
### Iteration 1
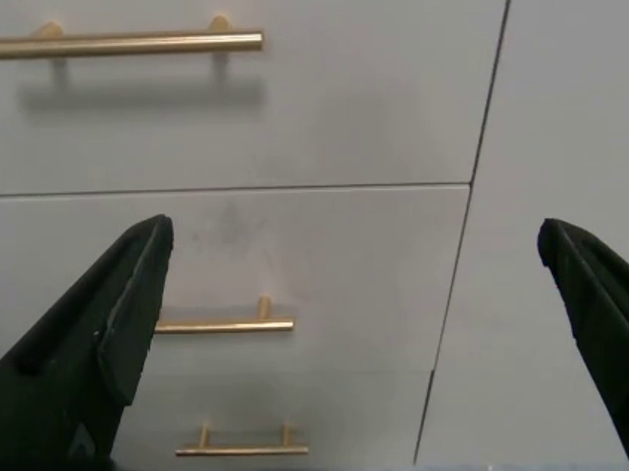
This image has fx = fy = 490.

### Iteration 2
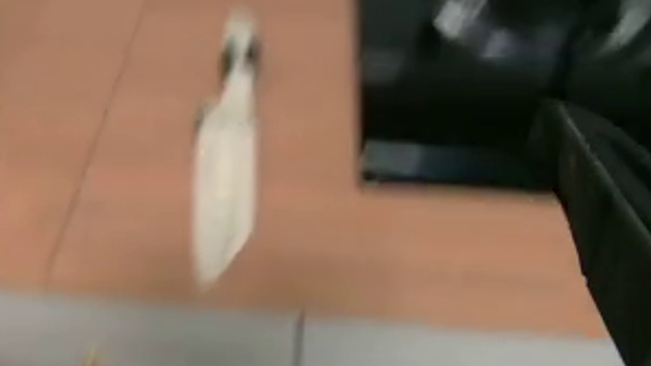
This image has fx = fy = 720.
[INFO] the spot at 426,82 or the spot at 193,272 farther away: The spot at 426,82.
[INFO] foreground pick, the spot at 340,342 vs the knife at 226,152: The spot at 340,342.
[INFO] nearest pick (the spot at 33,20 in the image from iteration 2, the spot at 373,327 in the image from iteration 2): The spot at 373,327 in the image from iteration 2.
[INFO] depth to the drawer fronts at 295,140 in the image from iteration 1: 33.4 centimeters.
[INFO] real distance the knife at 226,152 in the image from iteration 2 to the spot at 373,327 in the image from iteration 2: 15.9 centimeters.
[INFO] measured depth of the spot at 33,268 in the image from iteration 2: 44.6 centimeters.
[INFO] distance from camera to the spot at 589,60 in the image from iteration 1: 29.1 centimeters.
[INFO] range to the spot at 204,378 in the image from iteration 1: 51.7 centimeters.
